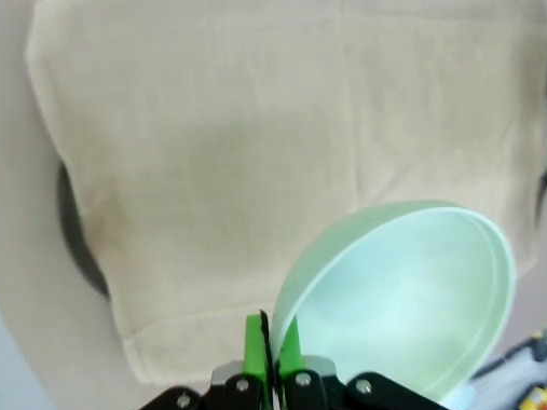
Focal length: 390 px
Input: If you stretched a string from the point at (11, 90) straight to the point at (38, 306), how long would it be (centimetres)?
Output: Close to 16.7 cm.
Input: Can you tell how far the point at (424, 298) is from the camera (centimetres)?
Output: Looks like 17.9 cm.
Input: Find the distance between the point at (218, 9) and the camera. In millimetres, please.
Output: It's about 228 mm away.
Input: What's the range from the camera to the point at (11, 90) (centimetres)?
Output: Roughly 20.4 cm.
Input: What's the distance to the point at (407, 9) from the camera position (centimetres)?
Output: Its depth is about 26.9 cm.
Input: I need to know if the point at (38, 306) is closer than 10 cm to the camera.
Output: no
